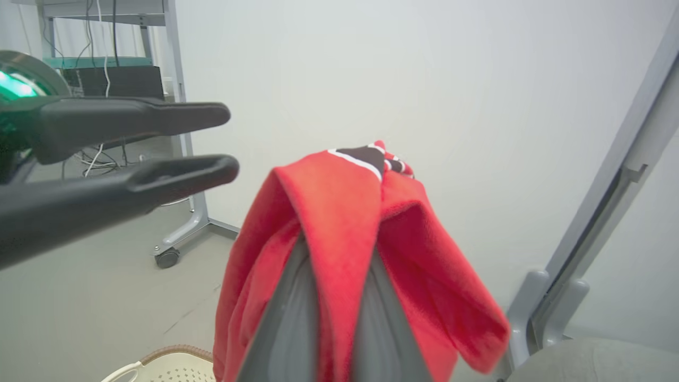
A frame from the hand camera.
**Question:** What's the depth to the point at (77,366)?
[A] 795 mm
[B] 499 mm
**Answer:** [B] 499 mm

**Question:** Where along the depth axis is the point at (155,261), counting from the camera?
[A] 785 mm
[B] 1554 mm
**Answer:** [A] 785 mm

**Question:** Quick one: depth of the point at (106,287)?
[A] 333 mm
[B] 681 mm
[C] 79 mm
[D] 162 mm
**Answer:** [B] 681 mm

